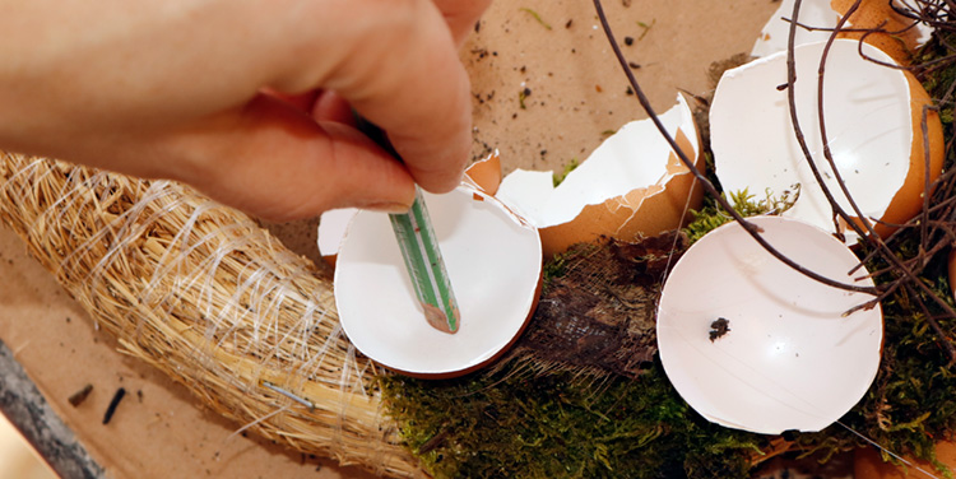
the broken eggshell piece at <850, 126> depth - 220 mm.
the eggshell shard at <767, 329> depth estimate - 210 mm.
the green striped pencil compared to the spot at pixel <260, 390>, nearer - The green striped pencil.
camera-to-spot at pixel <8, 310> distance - 290 mm.
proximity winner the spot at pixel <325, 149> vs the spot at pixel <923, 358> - The spot at pixel <325, 149>.
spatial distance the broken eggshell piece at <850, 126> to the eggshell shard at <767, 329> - 45 mm.
